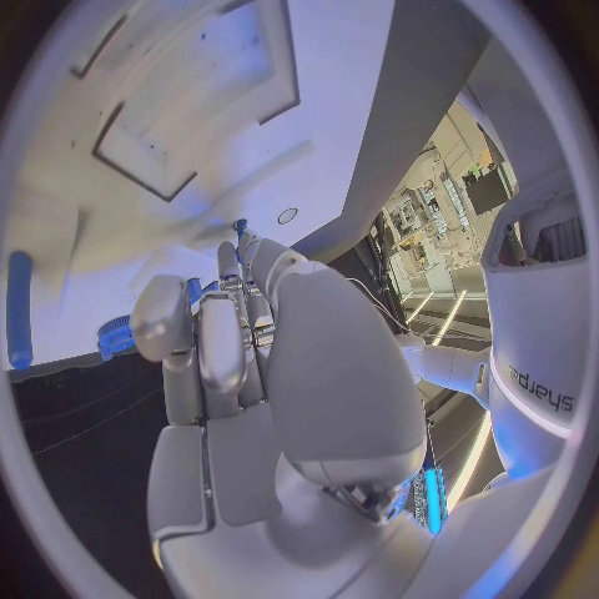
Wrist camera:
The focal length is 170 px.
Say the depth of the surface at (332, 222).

The depth is 10.8 in.

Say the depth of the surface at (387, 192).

The depth is 10.8 in.

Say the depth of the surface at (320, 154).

The depth is 4.4 in.

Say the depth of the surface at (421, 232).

The depth is 101.7 in.

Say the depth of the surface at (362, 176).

The depth is 7.1 in.

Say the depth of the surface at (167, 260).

The depth is 4.5 in.

